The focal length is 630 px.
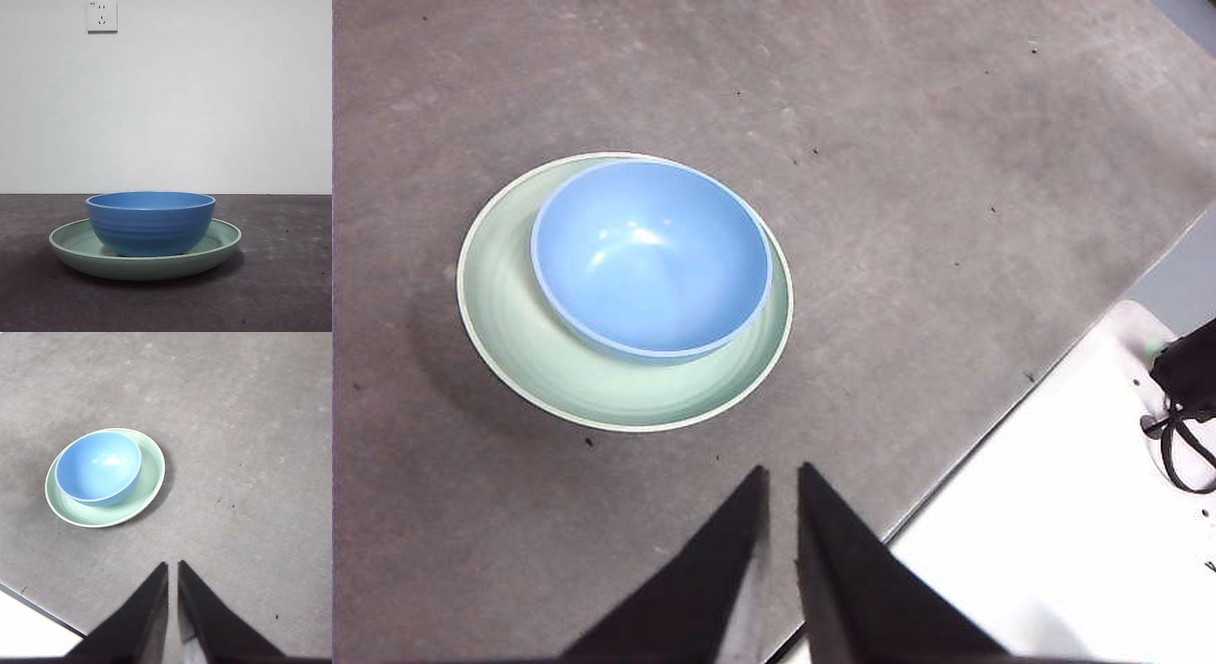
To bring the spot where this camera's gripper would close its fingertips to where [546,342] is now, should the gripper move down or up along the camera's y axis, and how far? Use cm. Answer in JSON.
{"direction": "up", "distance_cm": 2.4}

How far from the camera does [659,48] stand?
524 millimetres

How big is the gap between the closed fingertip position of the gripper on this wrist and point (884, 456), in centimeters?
29.7

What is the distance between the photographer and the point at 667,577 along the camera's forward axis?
0.08 m

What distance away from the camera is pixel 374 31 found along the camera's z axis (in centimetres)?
44.9

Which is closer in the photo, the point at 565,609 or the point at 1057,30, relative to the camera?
the point at 565,609

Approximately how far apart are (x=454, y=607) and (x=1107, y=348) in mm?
483

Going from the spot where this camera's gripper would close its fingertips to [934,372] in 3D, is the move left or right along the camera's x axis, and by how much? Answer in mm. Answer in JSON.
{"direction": "right", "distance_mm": 107}

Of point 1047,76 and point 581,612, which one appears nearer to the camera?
point 581,612

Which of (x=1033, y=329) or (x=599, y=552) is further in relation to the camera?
(x=1033, y=329)

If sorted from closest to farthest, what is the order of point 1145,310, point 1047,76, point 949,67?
point 1145,310 → point 949,67 → point 1047,76

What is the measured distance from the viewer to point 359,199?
38.7 cm

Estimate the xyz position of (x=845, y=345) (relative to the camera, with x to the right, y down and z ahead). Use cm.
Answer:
(4.3, 0.9, 44.1)

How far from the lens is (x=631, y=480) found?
357mm

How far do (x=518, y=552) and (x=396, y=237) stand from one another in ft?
0.68

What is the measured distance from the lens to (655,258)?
1.382 feet

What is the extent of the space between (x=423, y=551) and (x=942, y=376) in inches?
13.15

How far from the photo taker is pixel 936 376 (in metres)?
0.45

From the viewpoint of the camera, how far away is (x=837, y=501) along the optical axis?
103 millimetres

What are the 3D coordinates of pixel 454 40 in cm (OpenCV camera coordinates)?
(-24.4, -21.6, 46.5)

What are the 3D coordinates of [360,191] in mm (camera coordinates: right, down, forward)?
(-262, -87, 390)

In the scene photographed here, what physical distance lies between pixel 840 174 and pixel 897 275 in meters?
0.10

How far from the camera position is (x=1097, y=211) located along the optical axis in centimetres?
59.4

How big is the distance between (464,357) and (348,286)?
77 mm

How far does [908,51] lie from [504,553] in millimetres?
561

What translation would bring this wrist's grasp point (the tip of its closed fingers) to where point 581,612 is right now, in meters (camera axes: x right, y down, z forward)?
(-0.104, 0.112, 0.196)

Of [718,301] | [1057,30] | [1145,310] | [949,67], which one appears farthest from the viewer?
[1057,30]
